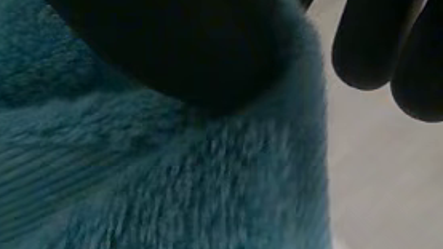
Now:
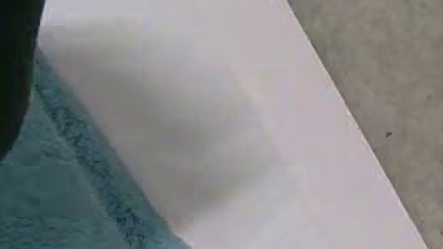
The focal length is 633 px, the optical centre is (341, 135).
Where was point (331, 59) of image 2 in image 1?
[344, 242]
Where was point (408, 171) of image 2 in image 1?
out of view
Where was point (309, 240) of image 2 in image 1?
out of view
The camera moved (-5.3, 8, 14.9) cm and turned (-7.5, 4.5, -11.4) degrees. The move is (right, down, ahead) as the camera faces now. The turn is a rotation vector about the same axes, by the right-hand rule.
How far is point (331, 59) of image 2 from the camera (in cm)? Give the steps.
Same point in image 1: (344, 242)
Lens distortion: small
Without the rotation = (344, 242) rotated by (7.5, -4.5, 11.4) degrees = (282, 152)
Disparity in y = 152 - 59 = 93 px
Pixels from centre = 152 - 135 = 17 px
Depth = (focal length * move down - pixels from centre * move ahead) / disparity = (633 * 8 - 17 * 14.9) / 93 = (5064 - 253.3) / 93 = 4810.7 / 93 = 51.7 cm
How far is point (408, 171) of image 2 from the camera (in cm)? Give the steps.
Same point in image 1: out of view, so can't triangulate
Depth ~ 51.8 cm
